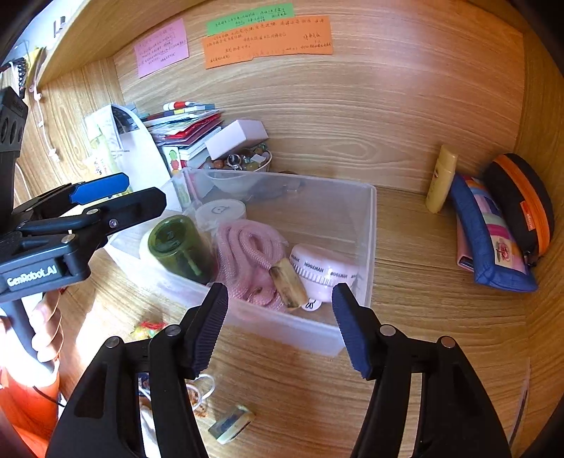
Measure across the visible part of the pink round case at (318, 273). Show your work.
Actual span ≈ 5.1 cm
Edges: (291, 264), (351, 285)
Apparent span = √((351 - 291)² + (285 - 264)²) = 64 px
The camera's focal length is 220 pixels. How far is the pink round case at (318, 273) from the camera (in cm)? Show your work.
Distance from the camera = focal length × actual span / apparent span = 220 × 5.1 / 64 = 17.5 cm
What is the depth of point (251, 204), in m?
0.296
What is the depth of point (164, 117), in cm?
29.1
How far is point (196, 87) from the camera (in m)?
0.306
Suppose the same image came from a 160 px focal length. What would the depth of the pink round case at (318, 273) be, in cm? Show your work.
Distance from the camera = focal length × actual span / apparent span = 160 × 5.1 / 64 = 12.8 cm
